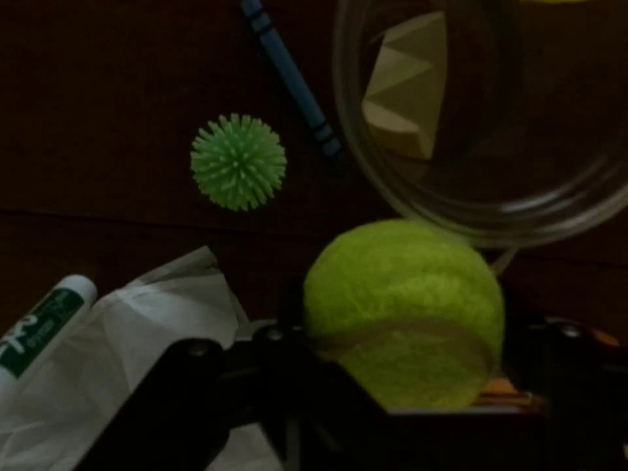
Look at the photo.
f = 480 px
[request] What gripper opening do I need for the spiky green ball at (x=238, y=157)?
[reply] I'd say 39 mm.
[request] How long would a straight line from the spiky green ball at (x=238, y=157) to the lime tennis ball at (x=403, y=303) be?
[reply] They're about 100 mm apart.
[request] Give me the range from the camera to the spiky green ball at (x=238, y=157).
[reply] Roughly 197 mm from the viewpoint.
